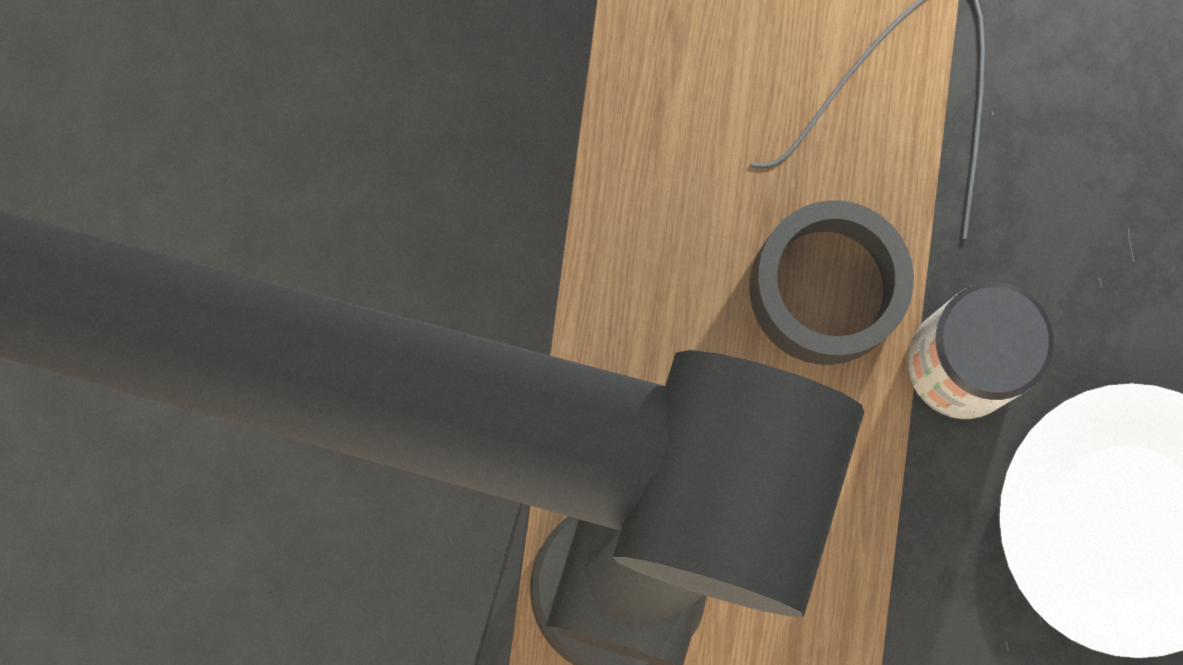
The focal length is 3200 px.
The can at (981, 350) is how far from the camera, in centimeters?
197
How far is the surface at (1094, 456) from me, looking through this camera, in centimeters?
208
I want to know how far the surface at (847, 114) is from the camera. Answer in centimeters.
210
